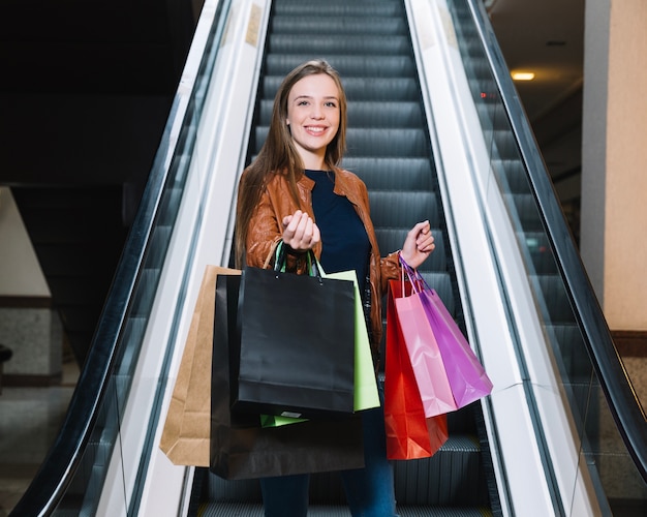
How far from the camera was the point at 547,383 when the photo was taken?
271cm

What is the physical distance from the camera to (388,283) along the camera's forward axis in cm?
198

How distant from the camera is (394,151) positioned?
540cm

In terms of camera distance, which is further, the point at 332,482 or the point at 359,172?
the point at 359,172

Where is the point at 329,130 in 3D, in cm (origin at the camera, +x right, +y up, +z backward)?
(1, 32, -195)

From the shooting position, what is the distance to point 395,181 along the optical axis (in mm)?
5035

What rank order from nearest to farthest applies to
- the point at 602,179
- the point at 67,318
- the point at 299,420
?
the point at 299,420 < the point at 602,179 < the point at 67,318

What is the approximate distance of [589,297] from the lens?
226 cm

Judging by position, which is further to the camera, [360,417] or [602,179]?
[602,179]

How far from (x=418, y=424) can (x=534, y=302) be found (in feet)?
4.41

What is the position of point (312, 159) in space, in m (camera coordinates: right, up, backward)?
(-0.03, 0.25, -1.98)

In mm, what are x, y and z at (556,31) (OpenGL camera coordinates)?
(2391, 2327, -7977)

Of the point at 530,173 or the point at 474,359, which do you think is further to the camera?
the point at 530,173

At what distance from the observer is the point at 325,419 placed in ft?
5.08

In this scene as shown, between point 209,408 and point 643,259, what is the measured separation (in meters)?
3.55

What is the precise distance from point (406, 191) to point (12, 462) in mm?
5605

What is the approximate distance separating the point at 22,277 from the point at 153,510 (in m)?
11.1

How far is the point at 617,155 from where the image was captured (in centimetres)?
458

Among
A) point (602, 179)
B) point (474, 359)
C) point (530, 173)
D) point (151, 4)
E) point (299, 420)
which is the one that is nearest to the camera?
point (299, 420)

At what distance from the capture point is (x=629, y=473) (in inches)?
73.5

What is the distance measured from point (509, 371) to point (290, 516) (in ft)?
4.79

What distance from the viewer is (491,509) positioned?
9.81 feet

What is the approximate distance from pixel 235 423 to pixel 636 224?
361 cm
